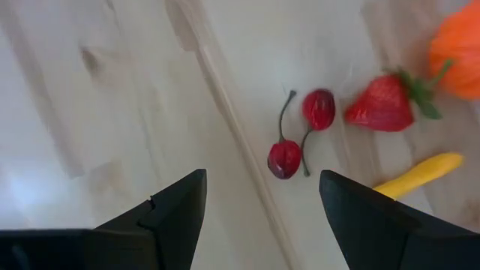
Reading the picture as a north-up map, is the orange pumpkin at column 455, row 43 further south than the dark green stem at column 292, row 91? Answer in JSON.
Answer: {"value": "no"}
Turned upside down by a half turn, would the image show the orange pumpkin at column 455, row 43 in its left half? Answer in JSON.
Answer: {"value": "yes"}
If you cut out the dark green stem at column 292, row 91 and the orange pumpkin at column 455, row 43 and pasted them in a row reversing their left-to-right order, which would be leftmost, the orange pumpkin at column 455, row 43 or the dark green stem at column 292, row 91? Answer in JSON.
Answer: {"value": "the orange pumpkin"}
